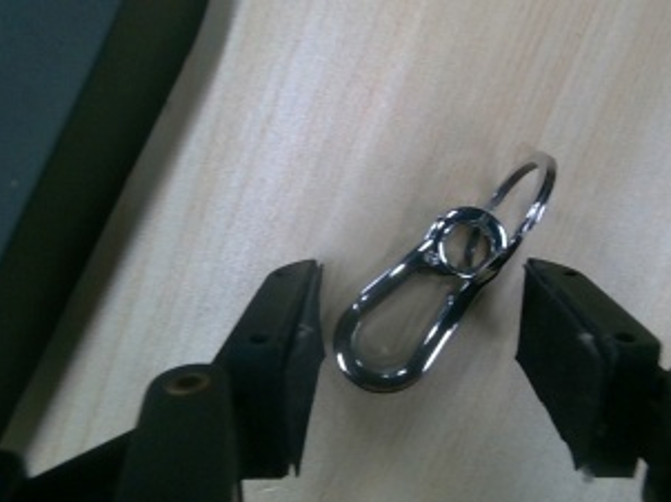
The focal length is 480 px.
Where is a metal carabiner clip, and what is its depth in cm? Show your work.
Pixel: (429, 260)
Opposite edges: (353, 382), (533, 156)
Span in pixels = sqrt((533 - 353)**2 + (382 - 156)**2) = 289 px
Actual span ~ 6.8 cm
Depth = focal length * actual span / span in pixels = 480 * 6.8 / 289 = 11.3 cm
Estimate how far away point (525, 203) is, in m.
0.12
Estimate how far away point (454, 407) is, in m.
0.12
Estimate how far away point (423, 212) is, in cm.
11.4
